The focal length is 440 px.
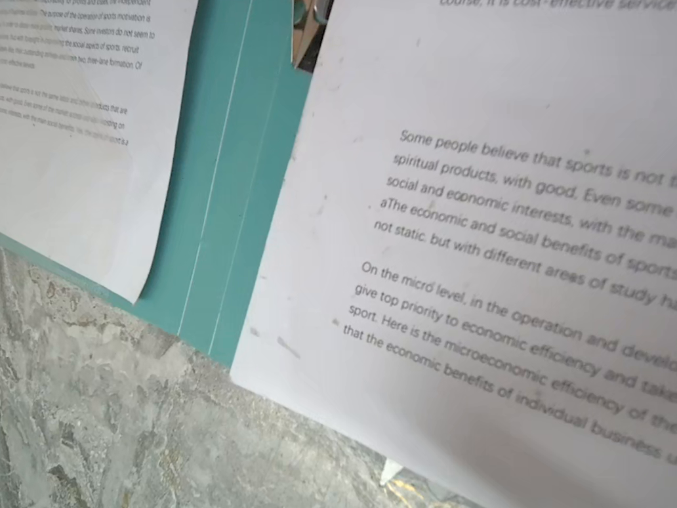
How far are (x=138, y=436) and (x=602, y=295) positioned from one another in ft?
0.599

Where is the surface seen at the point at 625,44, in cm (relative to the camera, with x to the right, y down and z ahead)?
(6.8, -4.7, 12.5)

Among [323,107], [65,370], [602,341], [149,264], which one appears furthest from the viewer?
[65,370]

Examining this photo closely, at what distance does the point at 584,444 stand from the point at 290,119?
12.8 cm

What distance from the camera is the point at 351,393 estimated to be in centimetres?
14.4

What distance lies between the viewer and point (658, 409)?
11.6 cm

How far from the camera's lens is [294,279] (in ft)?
0.511

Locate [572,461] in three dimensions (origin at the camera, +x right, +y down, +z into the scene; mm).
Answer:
(60, 51, 121)

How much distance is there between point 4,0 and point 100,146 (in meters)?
0.125

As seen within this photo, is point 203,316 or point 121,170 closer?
point 203,316

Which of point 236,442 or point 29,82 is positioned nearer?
point 236,442

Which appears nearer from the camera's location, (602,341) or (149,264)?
(602,341)

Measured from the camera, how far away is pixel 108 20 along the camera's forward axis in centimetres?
20.2

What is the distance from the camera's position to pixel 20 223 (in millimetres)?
222

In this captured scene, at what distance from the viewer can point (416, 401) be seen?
136 millimetres

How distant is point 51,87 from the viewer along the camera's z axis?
0.218m

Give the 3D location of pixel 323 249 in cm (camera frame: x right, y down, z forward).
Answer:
(-0.6, -0.1, 15.2)

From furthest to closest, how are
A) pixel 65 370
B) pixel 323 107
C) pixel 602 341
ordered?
pixel 65 370
pixel 323 107
pixel 602 341

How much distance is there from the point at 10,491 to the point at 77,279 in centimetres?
13.6

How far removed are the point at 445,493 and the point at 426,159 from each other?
9.5cm

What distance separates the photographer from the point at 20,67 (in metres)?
0.231

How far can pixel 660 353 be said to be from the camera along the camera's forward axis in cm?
11.7
